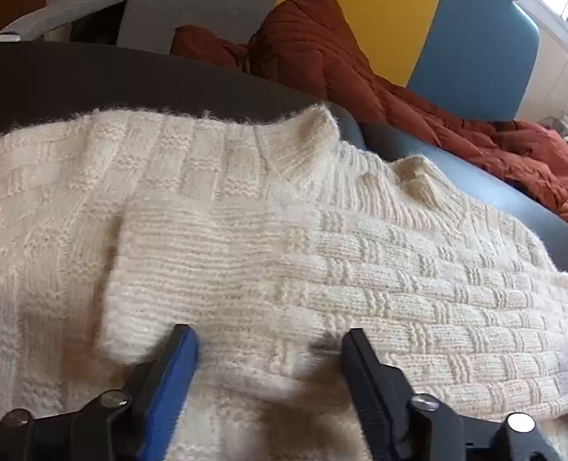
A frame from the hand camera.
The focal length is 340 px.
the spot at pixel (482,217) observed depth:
0.24 metres
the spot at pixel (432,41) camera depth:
0.73 metres
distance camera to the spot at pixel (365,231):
0.18 metres
